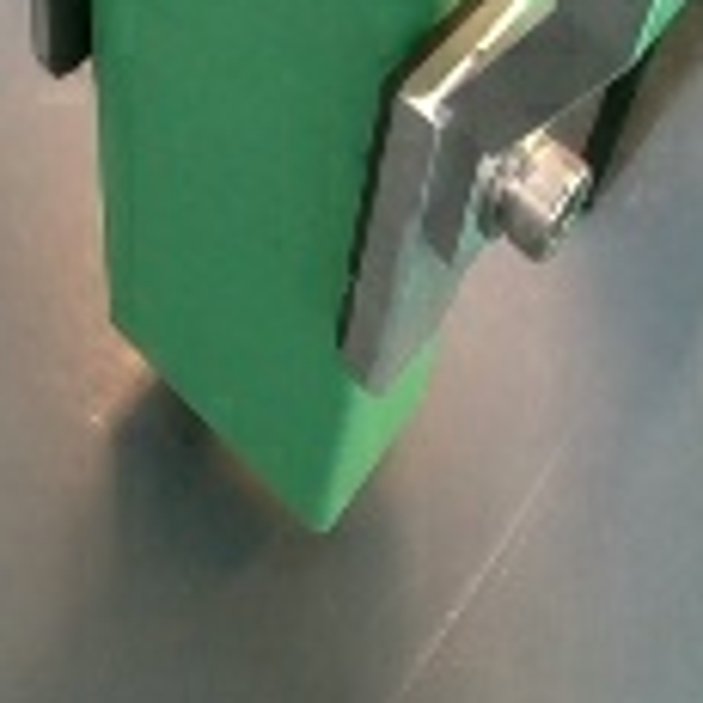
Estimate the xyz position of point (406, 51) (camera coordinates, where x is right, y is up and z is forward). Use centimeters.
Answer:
(0.6, 2.8, 12.3)

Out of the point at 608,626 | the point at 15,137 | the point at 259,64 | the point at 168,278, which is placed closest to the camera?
the point at 259,64

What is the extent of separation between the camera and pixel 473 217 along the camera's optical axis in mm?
122

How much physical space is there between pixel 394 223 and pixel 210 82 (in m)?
0.040

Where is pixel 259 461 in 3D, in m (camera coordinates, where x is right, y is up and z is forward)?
(-0.019, -0.017, 0.194)

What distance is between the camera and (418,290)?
13.8 centimetres

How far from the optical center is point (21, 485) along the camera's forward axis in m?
0.195

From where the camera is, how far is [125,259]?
0.615 feet

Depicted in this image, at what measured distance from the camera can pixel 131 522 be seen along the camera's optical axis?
196 mm

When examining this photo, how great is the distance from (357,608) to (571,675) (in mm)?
43

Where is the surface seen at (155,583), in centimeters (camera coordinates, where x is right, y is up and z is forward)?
(-4.0, -3.6, 19.2)

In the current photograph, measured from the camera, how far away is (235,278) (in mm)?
168

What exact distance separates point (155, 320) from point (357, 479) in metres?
0.047

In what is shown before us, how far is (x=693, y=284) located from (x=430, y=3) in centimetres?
15.1

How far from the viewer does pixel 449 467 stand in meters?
0.216

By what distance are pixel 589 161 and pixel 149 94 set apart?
0.128 m

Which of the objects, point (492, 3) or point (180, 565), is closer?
point (492, 3)

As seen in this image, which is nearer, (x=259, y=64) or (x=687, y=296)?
(x=259, y=64)

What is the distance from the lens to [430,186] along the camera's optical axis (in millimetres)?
120

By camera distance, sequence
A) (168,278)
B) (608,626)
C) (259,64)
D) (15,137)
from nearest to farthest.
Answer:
(259,64) → (168,278) → (608,626) → (15,137)

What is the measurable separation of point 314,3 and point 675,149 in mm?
168

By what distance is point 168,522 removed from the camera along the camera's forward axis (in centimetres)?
19.8

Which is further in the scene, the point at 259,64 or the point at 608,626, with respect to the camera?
the point at 608,626
